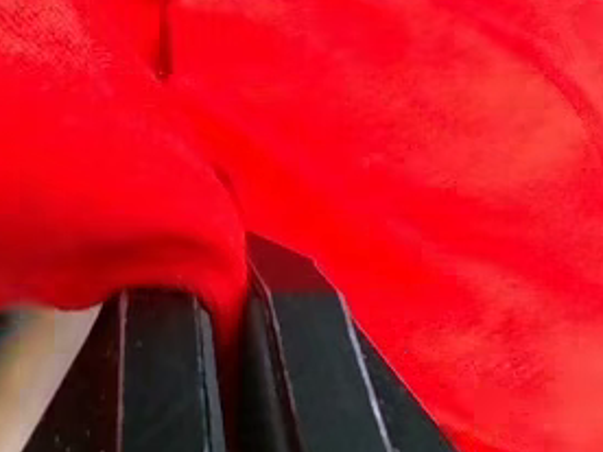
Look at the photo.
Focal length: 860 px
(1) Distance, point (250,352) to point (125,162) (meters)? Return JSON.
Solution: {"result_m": 0.019}
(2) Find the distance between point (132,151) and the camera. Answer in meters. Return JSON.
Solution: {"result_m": 0.074}
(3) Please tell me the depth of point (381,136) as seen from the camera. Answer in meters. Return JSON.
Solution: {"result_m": 0.137}
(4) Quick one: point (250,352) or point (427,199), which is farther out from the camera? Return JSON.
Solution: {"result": "point (427,199)"}
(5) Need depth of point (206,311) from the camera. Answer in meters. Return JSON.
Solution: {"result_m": 0.075}
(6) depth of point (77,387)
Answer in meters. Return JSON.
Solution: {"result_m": 0.067}
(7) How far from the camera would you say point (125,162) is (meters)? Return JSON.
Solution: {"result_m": 0.073}
